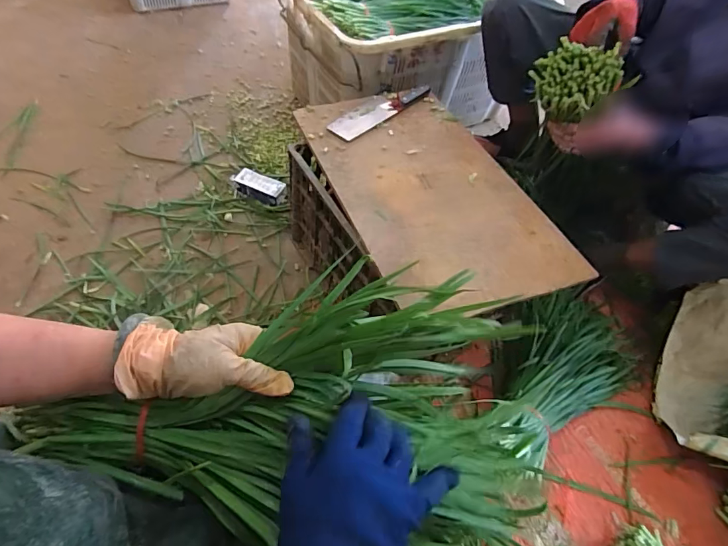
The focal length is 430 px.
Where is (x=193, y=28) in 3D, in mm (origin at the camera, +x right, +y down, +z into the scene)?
(-660, -940, 1625)

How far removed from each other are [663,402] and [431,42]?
0.929 m

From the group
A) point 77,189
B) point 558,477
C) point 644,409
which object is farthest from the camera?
point 77,189

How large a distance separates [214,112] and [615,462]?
4.524 feet

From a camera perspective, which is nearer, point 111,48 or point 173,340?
point 173,340

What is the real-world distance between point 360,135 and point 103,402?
692mm

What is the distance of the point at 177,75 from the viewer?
1447mm

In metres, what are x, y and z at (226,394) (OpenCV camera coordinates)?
(-0.112, 0.099, 0.345)

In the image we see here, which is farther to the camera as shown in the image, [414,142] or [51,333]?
[414,142]

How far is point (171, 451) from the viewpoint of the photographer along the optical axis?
344mm

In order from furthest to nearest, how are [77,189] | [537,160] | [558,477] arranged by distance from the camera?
1. [537,160]
2. [77,189]
3. [558,477]

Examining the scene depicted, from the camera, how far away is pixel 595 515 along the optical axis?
79.7cm

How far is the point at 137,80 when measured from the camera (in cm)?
138.8

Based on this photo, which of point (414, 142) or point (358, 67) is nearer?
point (414, 142)

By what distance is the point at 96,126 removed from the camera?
1.254 meters

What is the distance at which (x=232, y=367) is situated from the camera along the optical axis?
32.9 centimetres

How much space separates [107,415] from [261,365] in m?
0.138

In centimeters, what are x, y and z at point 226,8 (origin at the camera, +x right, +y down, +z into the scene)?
(-57.0, -109.1, 174.9)

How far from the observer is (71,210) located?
3.468 ft

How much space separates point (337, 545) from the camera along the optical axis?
265 mm

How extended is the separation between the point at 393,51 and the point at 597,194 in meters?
0.586

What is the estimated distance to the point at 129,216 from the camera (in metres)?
1.061

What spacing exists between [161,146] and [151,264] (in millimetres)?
433
